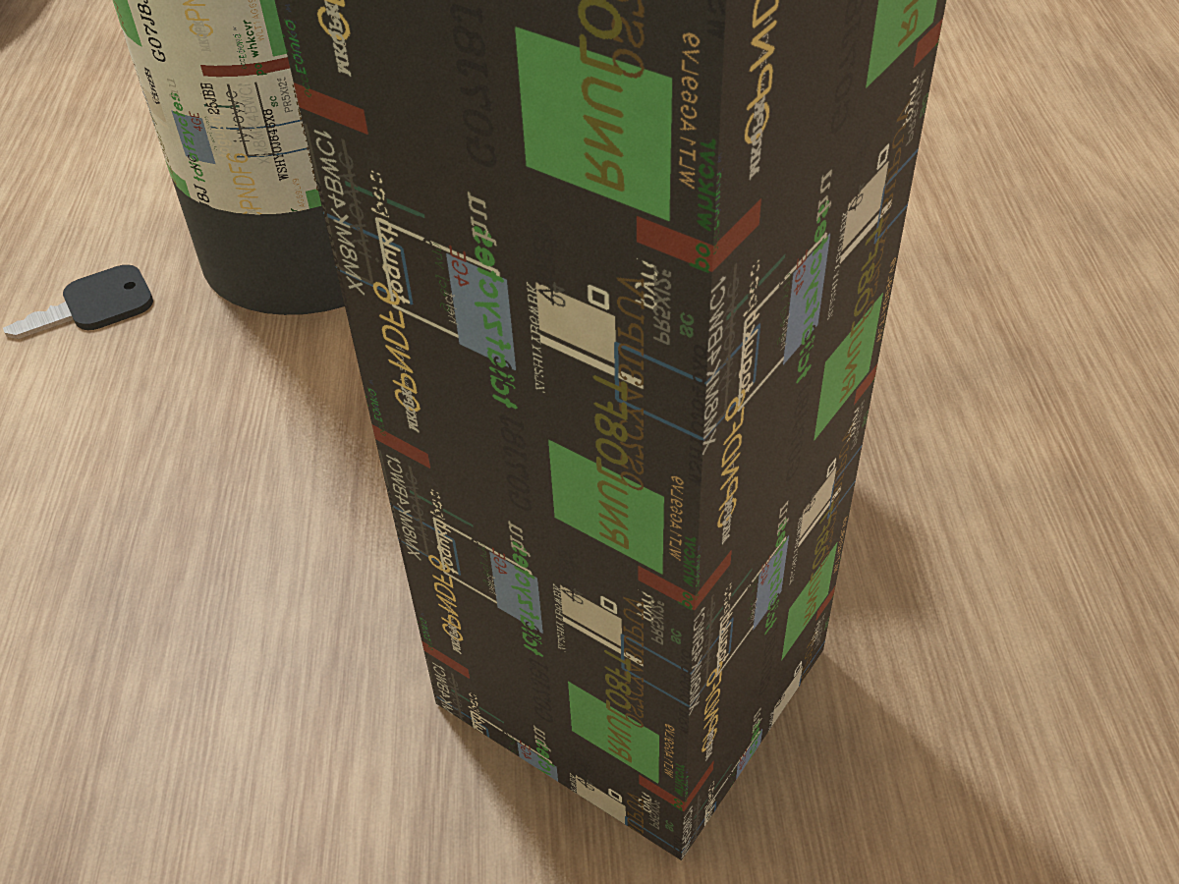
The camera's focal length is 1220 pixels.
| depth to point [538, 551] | 8.6 inches. |
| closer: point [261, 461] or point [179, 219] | Point [261, 461]. |
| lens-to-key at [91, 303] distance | 15.9 inches. |
